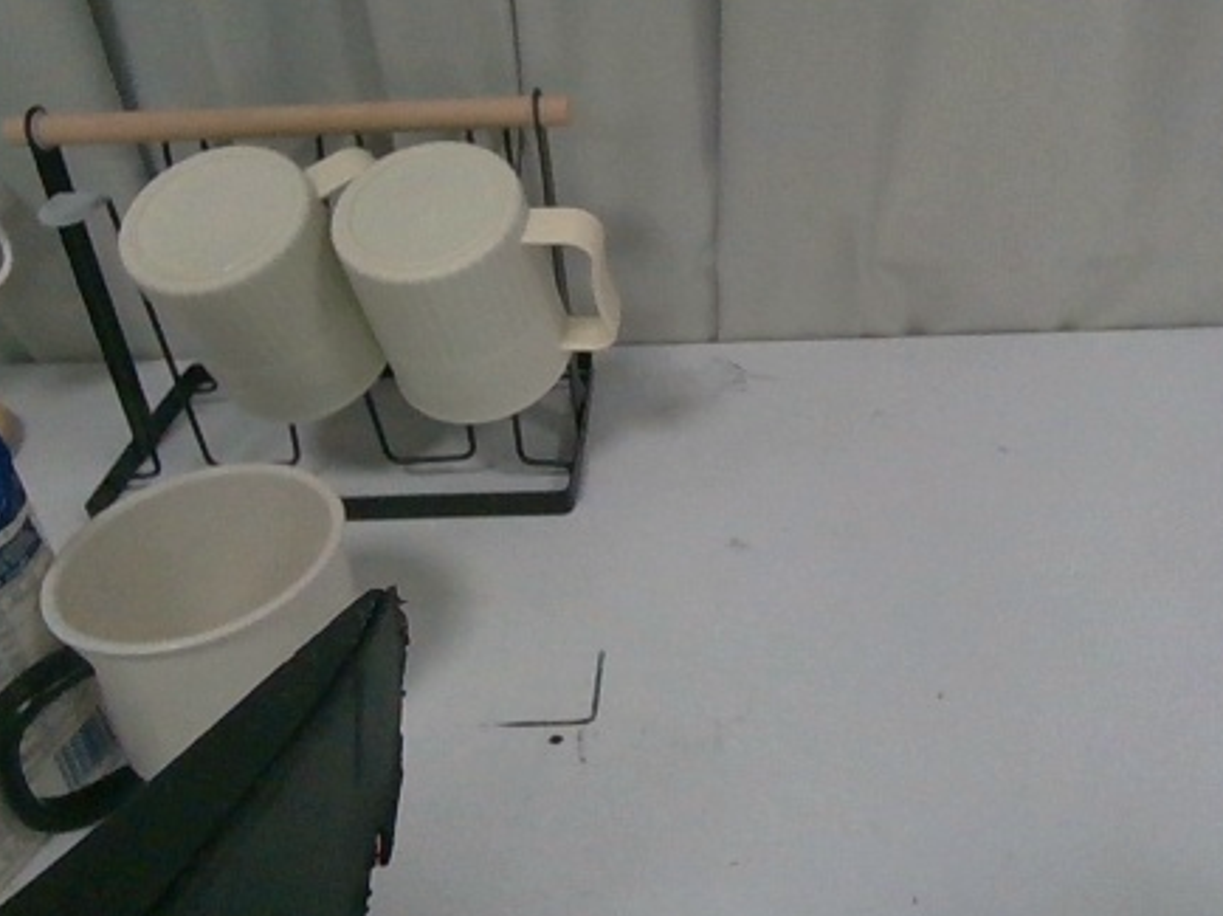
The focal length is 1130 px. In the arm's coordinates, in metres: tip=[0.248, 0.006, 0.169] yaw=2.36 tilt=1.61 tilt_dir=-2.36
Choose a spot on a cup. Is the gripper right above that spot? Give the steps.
Cup: pixel (438, 238)
Where the gripper would land: below the picture
Offset right in the picture ≈ -0.122 m
Offset up in the picture ≈ 0.326 m
Picture right, in the arm's axes = (cos(yaw), sin(yaw)) = (cos(2.36), sin(2.36)) = (-0.710, 0.704)
Picture up, in the arm's axes = (-sin(yaw), cos(yaw)) = (-0.704, -0.710)
Move = offset right * picture right + offset up * picture up = -0.122 * (-0.710, 0.704) + 0.326 * (-0.704, -0.710) = (-0.143, -0.317) m
New position = tip + move = (0.248, 0.006) + (-0.143, -0.317) = (0.105, -0.311) m
Distance to move = sqrt((-0.143)^2 + (-0.317)^2) = 0.348 m
Lined up (within 0.02 m)? 0.348 >= 0.02, so no
